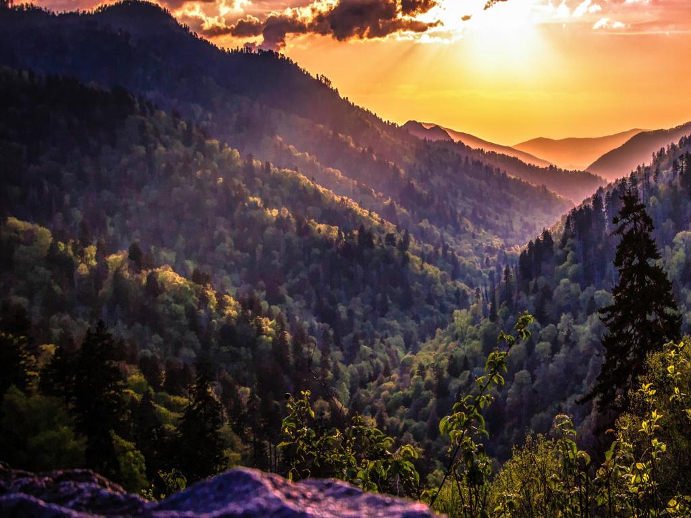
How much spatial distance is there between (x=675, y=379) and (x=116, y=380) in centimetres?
5453

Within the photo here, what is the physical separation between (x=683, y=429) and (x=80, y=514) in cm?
2026

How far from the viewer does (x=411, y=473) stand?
9883 mm

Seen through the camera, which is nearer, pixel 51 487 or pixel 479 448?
pixel 51 487

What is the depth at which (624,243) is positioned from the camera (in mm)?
36312

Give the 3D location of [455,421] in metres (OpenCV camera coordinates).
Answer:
(1.85, 2.75, 9.88)

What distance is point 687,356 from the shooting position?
3120 centimetres

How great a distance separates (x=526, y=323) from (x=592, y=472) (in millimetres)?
26761

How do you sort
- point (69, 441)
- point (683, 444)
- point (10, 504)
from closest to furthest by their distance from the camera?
point (10, 504) → point (683, 444) → point (69, 441)

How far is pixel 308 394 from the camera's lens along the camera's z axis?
39.8ft

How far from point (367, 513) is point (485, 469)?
15.7 feet

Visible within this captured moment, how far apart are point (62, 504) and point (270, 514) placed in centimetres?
217

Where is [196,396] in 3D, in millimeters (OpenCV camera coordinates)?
(-17181, 15935, 67688)

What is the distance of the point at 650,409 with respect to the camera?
25.8 meters

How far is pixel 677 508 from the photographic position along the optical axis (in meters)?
9.77

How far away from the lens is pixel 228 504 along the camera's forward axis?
219 inches

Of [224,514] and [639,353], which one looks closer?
[224,514]

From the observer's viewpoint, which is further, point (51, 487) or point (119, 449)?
point (119, 449)

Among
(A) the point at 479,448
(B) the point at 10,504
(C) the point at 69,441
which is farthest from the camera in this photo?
(C) the point at 69,441

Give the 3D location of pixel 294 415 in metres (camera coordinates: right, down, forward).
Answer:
(-1.01, 3.10, 11.64)

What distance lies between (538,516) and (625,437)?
3.15 metres

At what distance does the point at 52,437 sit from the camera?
6178cm

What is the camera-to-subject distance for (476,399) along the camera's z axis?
10078 mm
